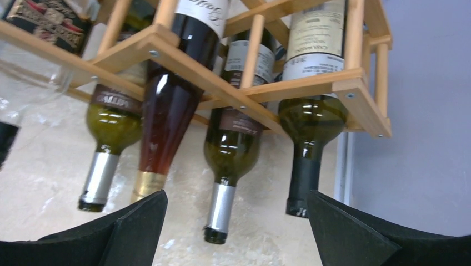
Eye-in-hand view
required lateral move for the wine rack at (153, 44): left
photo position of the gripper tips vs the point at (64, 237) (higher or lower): higher
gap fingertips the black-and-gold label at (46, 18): 10.1 inches
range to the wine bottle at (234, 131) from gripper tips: 5.8 inches
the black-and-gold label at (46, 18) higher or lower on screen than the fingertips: higher
